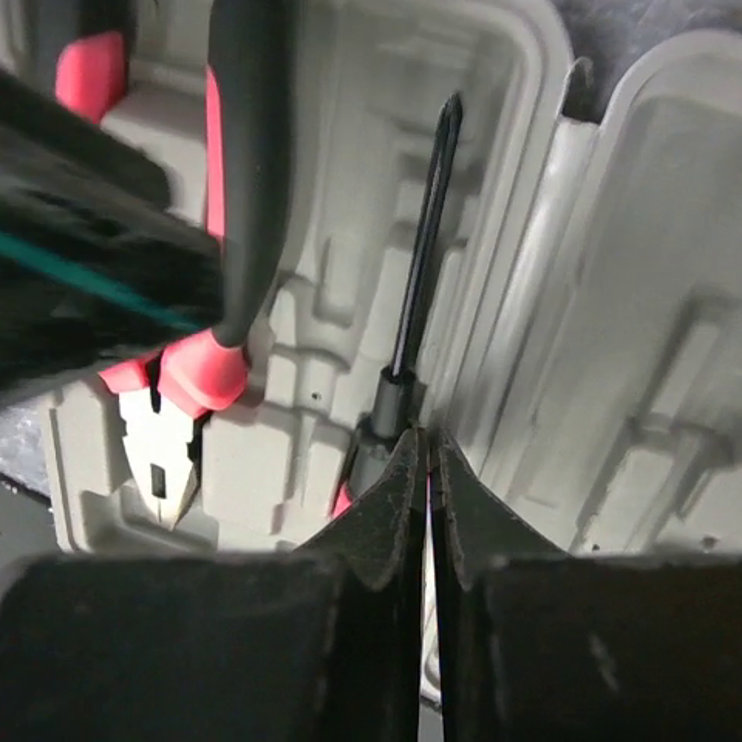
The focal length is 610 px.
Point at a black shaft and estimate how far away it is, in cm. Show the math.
Location: (450, 119)
Opposite edges: (401, 376), (456, 93)
Apparent span = √((456 − 401)² + (376 − 93)²) = 288 px
Actual span ≈ 6.5 cm
Distance = focal length × actual span ÷ apparent span = 610 × 6.5 ÷ 288 = 13.8 cm
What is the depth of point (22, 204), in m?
0.059
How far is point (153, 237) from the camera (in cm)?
7.0
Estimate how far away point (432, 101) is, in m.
0.129
